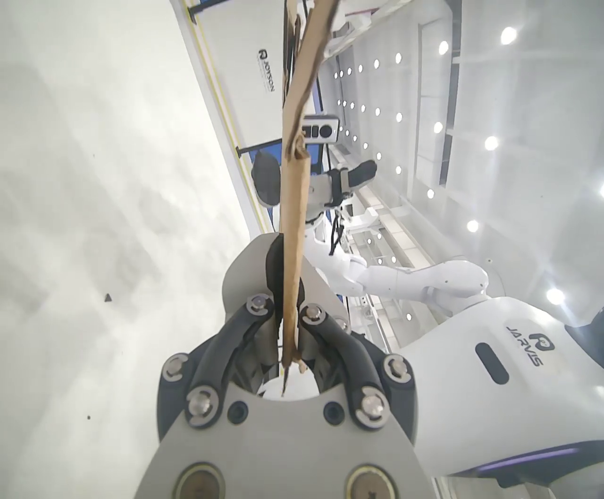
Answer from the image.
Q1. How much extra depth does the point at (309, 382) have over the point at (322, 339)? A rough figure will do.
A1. Around 0.41 m deeper.

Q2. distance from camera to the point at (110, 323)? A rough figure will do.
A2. 0.20 m, roughly.

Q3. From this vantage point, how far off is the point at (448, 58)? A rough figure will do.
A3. Estimated at 3.83 m.

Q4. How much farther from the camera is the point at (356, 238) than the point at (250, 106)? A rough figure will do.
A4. I'd say 4.25 m.

